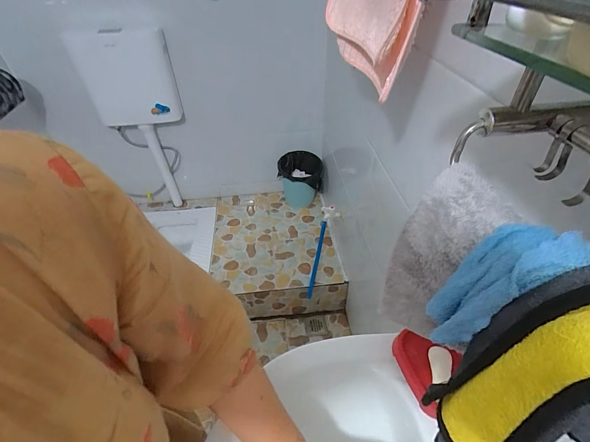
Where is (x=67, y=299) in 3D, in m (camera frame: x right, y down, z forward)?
(-0.135, 0.046, 0.188)

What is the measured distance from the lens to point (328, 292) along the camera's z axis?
4.772 ft

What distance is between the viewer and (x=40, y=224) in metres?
0.178

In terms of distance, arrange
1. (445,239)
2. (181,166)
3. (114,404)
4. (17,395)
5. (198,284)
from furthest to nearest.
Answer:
(181,166) > (198,284) > (445,239) > (114,404) > (17,395)

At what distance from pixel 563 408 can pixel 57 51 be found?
188.2 centimetres

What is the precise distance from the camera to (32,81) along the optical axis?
1.452m

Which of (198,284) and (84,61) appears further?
(84,61)

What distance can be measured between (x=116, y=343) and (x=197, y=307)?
100mm

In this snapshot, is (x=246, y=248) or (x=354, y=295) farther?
(x=246, y=248)

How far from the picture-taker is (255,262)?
1.549 metres

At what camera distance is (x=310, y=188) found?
5.886ft

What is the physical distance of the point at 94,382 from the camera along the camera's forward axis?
0.207 m

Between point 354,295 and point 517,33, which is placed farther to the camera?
point 354,295

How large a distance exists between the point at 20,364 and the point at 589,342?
0.290 meters

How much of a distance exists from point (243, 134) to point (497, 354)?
161.2 centimetres

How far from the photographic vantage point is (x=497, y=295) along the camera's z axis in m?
0.200

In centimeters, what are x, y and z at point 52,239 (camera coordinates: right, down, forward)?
(-14.0, 1.1, 18.3)

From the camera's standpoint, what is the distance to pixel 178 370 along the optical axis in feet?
1.009

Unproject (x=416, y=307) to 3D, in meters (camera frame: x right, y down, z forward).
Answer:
(0.128, 0.091, 0.331)

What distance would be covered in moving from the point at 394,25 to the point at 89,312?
441mm

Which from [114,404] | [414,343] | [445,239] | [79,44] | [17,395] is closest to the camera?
[17,395]

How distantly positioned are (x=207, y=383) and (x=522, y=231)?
31.9 cm

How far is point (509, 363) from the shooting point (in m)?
0.190
